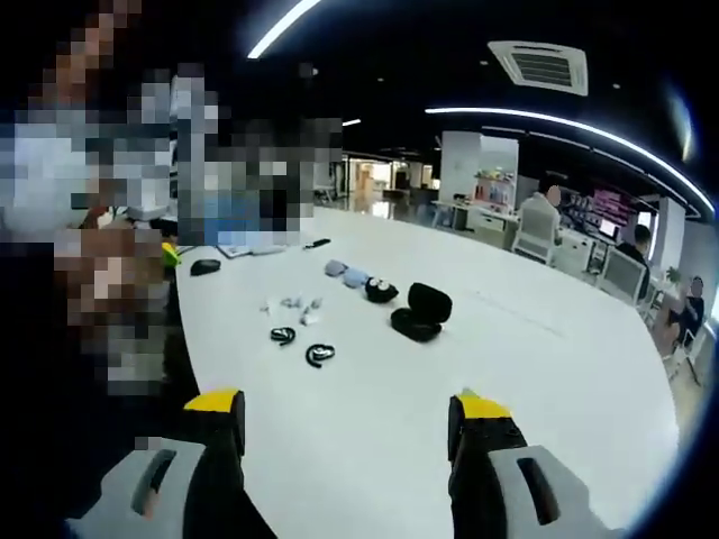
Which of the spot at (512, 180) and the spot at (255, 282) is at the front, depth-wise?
The spot at (255, 282), by the look of it.
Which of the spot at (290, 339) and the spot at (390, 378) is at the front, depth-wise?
The spot at (390, 378), by the look of it.
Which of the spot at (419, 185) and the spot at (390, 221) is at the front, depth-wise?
The spot at (390, 221), by the look of it.
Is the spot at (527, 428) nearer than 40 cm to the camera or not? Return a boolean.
true
